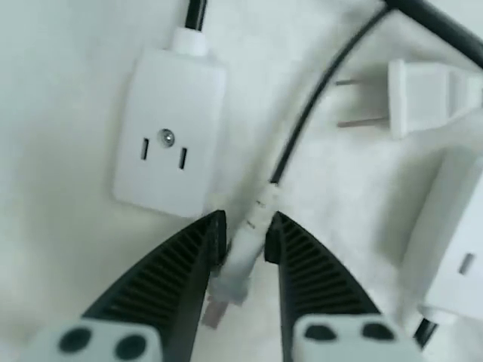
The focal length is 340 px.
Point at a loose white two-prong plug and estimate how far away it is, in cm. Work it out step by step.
Pixel: (418, 94)
Edge pixels: (409, 133), (415, 62)
Apparent span = √((415 - 409)² + (133 - 62)²) = 71 px
Actual span ≈ 2.1 cm
Depth = focal length · actual span / apparent span = 340 · 2.1 / 71 = 10.1 cm
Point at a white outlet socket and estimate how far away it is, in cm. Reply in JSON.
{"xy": [169, 136], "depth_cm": 11.8}
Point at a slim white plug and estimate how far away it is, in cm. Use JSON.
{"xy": [239, 260], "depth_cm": 11.9}
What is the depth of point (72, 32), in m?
0.119
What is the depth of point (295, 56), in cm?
11.1
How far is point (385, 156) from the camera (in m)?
0.115
